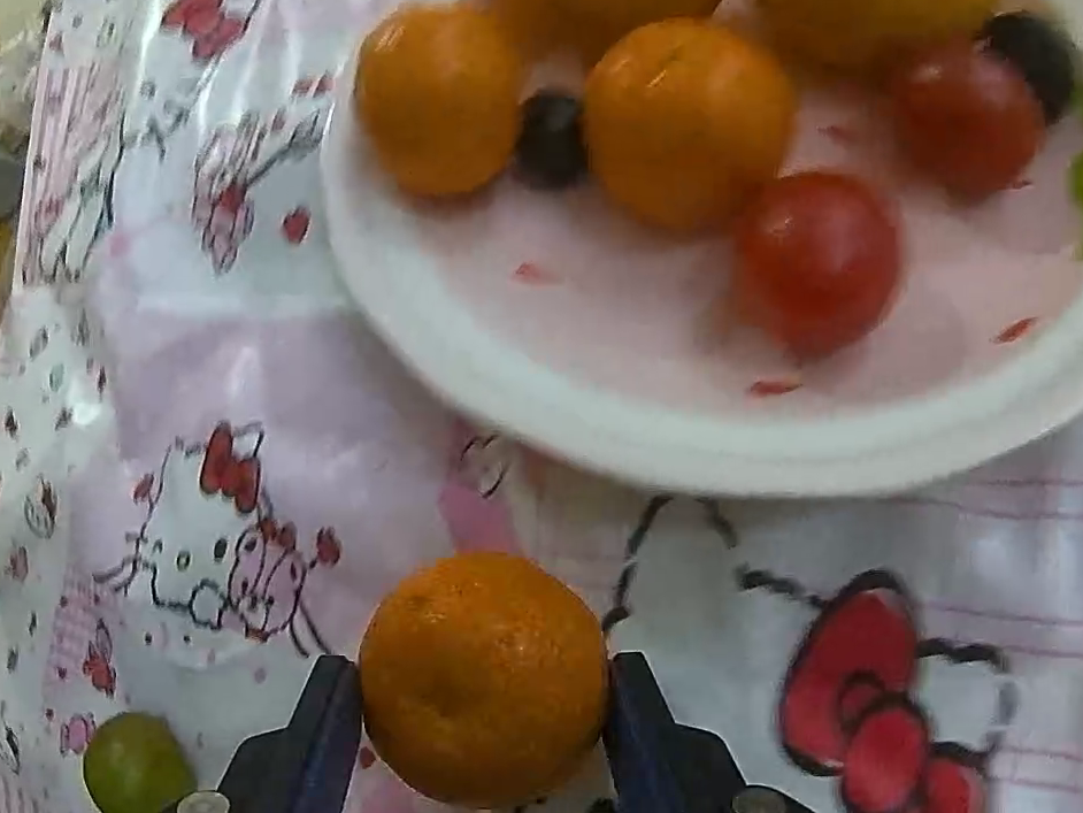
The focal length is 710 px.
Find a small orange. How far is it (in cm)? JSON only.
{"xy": [481, 680], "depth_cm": 10.5}
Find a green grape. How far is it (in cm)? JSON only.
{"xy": [136, 766], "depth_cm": 15.3}
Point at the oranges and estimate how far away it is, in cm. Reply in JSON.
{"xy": [688, 122], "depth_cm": 11.2}
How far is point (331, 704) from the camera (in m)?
0.101
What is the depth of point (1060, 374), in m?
0.082
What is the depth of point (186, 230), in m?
0.197
